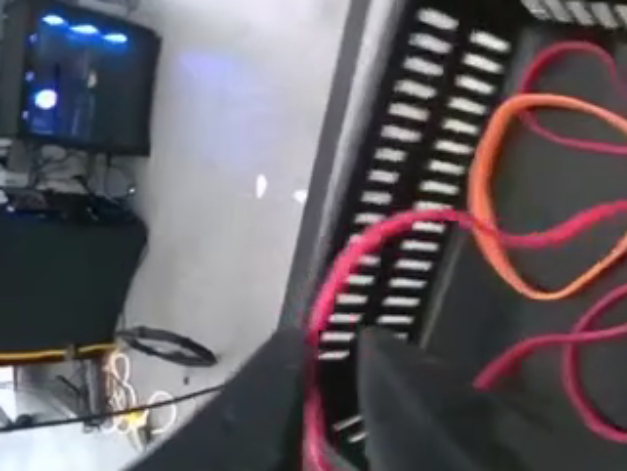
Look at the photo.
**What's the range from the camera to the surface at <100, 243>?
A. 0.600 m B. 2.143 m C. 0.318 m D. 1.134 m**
B

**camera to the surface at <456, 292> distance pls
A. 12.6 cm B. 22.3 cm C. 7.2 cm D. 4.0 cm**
B

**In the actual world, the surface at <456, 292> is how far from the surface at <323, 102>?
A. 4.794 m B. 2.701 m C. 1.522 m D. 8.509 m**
C

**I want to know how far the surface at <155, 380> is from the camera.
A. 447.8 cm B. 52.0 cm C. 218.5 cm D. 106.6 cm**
C

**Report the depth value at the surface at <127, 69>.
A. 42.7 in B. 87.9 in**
B

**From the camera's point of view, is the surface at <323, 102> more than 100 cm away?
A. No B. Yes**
B

